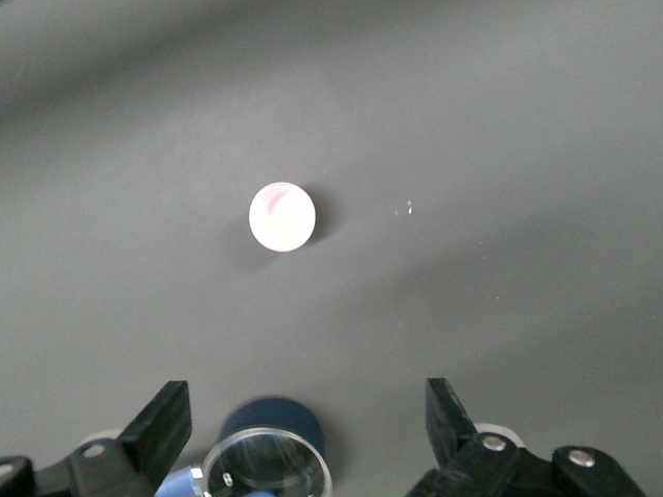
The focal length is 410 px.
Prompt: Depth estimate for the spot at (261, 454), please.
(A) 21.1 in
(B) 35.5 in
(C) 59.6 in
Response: (A)

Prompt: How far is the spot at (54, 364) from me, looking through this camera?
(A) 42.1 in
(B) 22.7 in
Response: (B)

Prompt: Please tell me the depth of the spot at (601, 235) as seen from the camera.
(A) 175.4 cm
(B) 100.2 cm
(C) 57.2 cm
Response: (C)

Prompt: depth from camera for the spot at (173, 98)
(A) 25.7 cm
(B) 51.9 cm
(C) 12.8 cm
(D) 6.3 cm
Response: (B)

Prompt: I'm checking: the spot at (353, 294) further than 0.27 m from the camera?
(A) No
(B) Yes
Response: (B)

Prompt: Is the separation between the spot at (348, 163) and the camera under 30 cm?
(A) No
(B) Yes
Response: (A)

